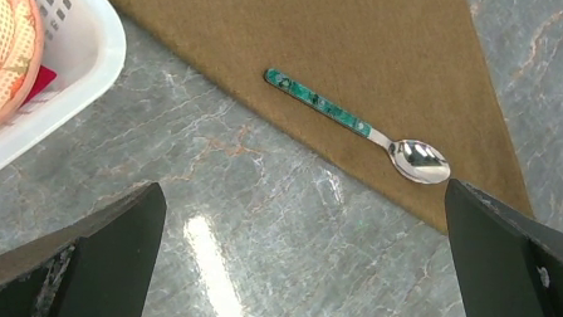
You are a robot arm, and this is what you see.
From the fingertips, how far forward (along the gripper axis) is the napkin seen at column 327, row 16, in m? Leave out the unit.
0.315
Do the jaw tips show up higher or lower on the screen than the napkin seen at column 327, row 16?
lower
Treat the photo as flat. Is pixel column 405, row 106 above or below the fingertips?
above
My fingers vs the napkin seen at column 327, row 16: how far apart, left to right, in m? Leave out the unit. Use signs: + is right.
0.020
